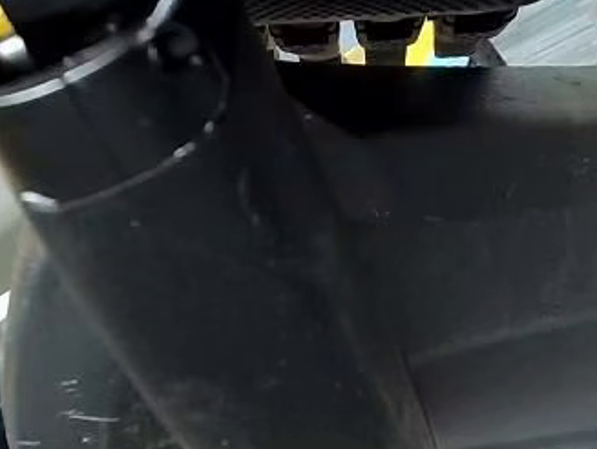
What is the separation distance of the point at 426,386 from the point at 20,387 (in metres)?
0.06

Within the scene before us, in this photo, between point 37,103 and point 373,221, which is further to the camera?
point 373,221

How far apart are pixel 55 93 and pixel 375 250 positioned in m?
0.04

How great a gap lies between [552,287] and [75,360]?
73 mm

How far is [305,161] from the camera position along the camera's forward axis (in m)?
0.07

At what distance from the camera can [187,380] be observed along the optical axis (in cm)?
7.3

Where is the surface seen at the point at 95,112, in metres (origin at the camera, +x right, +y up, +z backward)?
(-0.019, 0.011, -0.055)

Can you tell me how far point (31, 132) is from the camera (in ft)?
0.18

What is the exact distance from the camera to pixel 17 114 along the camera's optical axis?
54 millimetres

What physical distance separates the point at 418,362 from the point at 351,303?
0.065ft

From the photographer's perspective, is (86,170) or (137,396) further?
(137,396)

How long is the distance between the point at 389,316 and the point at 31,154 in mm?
50

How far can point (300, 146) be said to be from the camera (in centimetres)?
6.6

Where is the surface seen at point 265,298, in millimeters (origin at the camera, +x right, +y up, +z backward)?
(-4, -9, -68)

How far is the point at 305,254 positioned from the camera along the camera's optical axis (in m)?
0.07

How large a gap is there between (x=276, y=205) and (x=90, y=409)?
0.05 metres

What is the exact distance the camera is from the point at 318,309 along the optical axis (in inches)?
2.78

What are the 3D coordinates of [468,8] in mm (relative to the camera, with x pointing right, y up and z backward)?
(21, 27, -68)

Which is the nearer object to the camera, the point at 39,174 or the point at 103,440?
the point at 39,174

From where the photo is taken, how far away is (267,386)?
0.07 m

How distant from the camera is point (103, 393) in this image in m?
0.09
